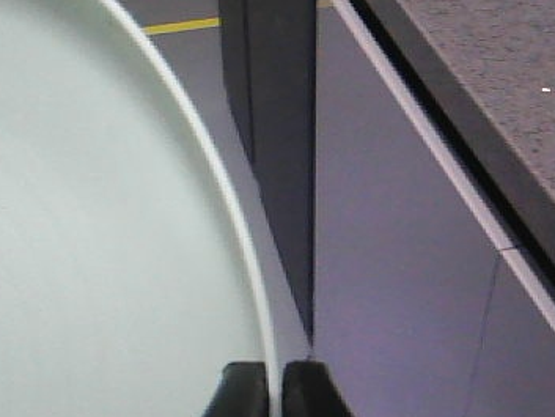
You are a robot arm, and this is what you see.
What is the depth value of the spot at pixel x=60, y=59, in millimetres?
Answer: 150mm from the camera.
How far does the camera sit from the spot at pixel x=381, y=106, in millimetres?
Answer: Roughly 729mm.
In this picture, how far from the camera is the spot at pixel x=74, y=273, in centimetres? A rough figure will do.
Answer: It's about 15cm away.
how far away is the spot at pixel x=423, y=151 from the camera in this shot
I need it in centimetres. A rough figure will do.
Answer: About 64cm from the camera.
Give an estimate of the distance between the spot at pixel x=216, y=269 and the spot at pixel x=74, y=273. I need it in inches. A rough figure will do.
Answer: The distance is about 1in.
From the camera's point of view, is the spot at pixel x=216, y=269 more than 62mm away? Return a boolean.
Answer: True
